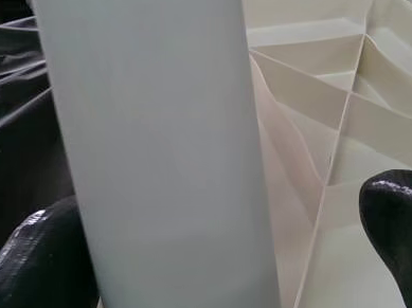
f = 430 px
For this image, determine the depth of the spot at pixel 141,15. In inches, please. ~2.6 inches
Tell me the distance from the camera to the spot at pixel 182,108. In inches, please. ~2.8 inches
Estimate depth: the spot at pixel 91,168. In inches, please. ~2.8 inches
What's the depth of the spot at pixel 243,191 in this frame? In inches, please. ~3.1 inches
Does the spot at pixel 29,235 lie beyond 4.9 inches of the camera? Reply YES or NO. NO
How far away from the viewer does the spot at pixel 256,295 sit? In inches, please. ~3.3 inches
